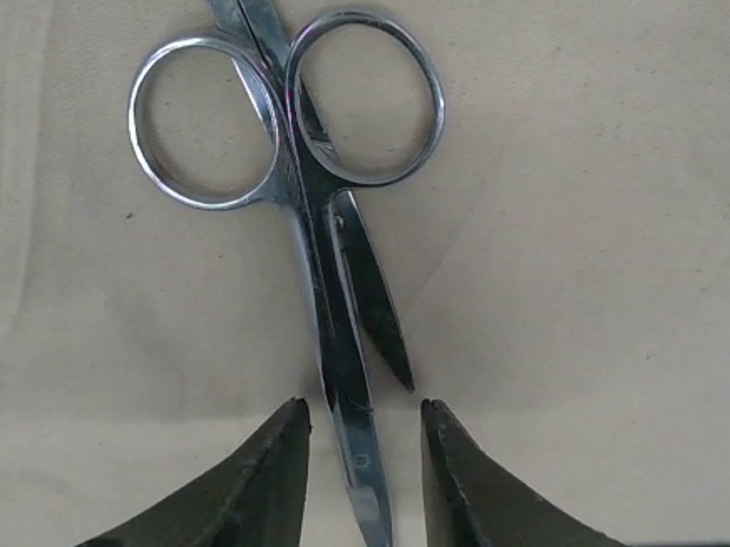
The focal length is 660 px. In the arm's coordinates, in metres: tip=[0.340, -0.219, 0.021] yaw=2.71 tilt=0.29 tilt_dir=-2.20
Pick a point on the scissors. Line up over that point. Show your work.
Scissors: at (308, 183)
Where the gripper would land: (366, 395)
Gap right in the image ≈ -0.011 m
Gap up in the image ≈ 0.052 m
Image right, in the arm's axes = (cos(yaw), sin(yaw)) = (cos(2.71), sin(2.71)) = (-0.908, 0.418)
Image up, in the arm's axes = (-sin(yaw), cos(yaw)) = (-0.418, -0.908)
Move = gap right × image right + gap up × image up = -0.011 × (-0.908, 0.418) + 0.052 × (-0.418, -0.908) = (-0.012, -0.052) m
Goal = tip + move = (0.340, -0.219) + (-0.012, -0.052) = (0.328, -0.271) m
Distance to move = √((-0.012)² + (-0.052)²) = 0.053 m
Lined up before moving (within 0.02 m)? 0.053 ≥ 0.02, so no
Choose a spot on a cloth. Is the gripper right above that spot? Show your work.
Cloth: at (653, 255)
Where the gripper would land: (366, 395)
Gap right in the image ≈ 0.061 m
Gap up in the image ≈ 0.035 m
Image right, in the arm's axes = (cos(yaw), sin(yaw)) = (cos(2.71), sin(2.71)) = (-0.908, 0.418)
Image up, in the arm's axes = (-sin(yaw), cos(yaw)) = (-0.418, -0.908)
Move = gap right × image right + gap up × image up = 0.061 × (-0.908, 0.418) + 0.035 × (-0.418, -0.908) = (-0.070, -0.006) m
Goal = tip + move = (0.340, -0.219) + (-0.070, -0.006) = (0.270, -0.225) m
Distance to move = √((-0.070)² + (-0.006)²) = 0.070 m
Lined up (within 0.02 m)? 0.070 ≥ 0.02, so no
